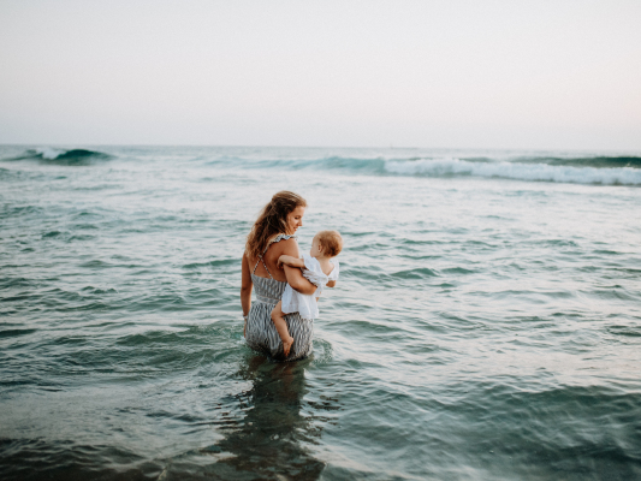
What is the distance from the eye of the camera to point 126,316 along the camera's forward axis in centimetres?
561

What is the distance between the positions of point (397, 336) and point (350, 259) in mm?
3626

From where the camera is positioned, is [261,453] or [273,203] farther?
[273,203]

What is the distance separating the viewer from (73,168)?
35.2 m

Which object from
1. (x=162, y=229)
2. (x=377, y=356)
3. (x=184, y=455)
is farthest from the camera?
(x=162, y=229)

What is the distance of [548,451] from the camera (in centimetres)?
319

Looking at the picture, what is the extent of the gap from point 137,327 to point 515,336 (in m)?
4.33

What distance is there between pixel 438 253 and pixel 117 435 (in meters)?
7.20

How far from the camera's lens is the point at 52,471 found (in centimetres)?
273

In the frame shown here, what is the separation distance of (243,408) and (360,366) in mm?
1334

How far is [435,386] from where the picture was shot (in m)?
4.05

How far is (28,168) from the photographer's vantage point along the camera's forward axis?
1323 inches

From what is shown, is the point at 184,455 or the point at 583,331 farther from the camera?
the point at 583,331

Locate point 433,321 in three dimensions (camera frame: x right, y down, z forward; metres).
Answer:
(1.40, 1.01, 5.64)

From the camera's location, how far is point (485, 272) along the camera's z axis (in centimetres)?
783

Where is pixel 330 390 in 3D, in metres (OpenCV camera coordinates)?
(0.08, 1.31, 3.98)

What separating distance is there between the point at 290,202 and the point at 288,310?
37.0 inches

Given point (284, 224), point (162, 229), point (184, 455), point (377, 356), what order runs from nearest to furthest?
point (184, 455) → point (284, 224) → point (377, 356) → point (162, 229)

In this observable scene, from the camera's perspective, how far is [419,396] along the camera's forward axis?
389 centimetres

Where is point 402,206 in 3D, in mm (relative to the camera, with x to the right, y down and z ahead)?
(2926, -1225, 16278)

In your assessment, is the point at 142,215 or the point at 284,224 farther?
the point at 142,215

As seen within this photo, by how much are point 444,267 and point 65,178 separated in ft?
80.1

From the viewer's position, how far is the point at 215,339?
4.97m
